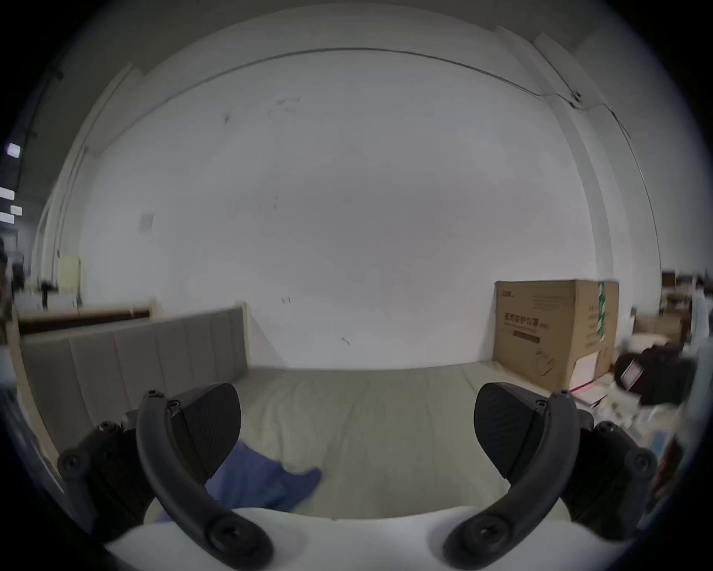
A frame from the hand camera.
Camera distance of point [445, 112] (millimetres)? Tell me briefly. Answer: The camera is separated from point [445, 112] by 1105 mm.
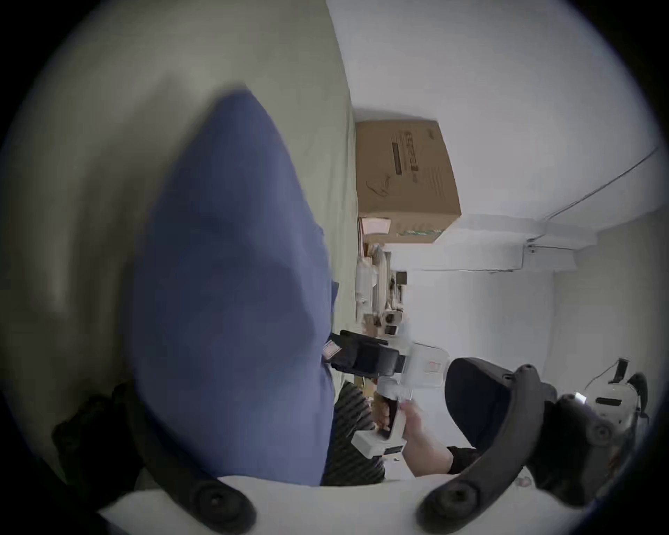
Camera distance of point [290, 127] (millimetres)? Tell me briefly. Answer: The camera is separated from point [290, 127] by 140 mm.
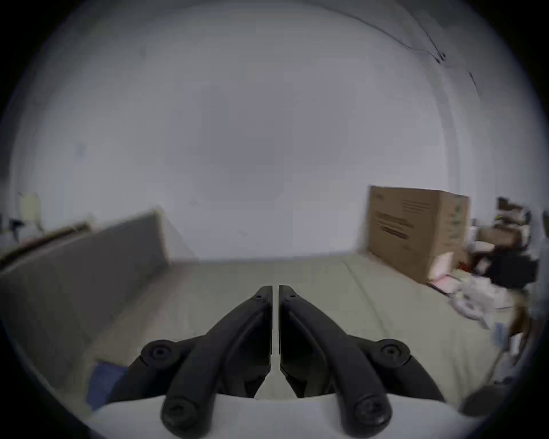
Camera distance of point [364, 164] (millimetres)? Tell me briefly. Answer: The camera is separated from point [364, 164] by 1056 mm.
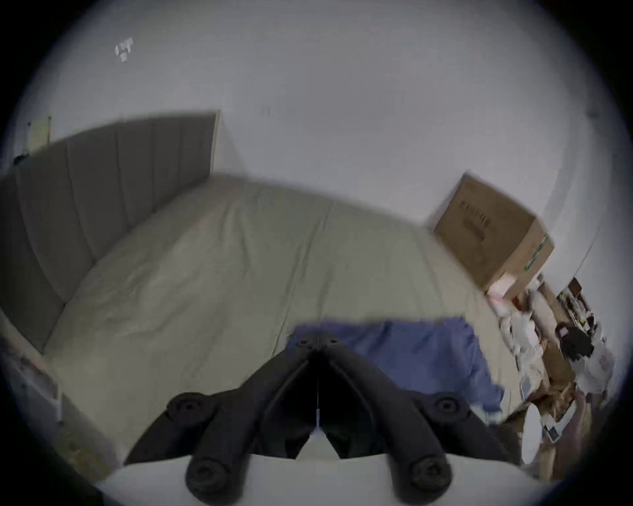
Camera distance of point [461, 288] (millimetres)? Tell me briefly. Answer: The camera is separated from point [461, 288] by 663 mm.
